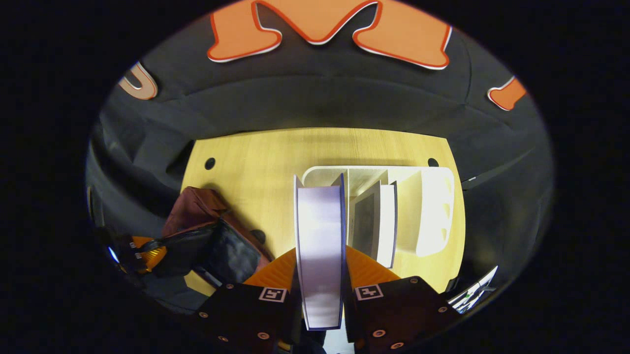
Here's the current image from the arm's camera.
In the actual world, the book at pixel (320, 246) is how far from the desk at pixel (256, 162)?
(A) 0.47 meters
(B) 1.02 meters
(A)
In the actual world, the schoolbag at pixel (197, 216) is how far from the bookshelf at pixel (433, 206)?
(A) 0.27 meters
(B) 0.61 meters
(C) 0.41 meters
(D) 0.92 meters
(B)
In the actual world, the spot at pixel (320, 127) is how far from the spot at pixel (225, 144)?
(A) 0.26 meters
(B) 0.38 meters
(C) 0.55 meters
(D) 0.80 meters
(B)
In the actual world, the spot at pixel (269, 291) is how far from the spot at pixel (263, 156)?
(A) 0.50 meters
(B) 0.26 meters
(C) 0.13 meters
(A)
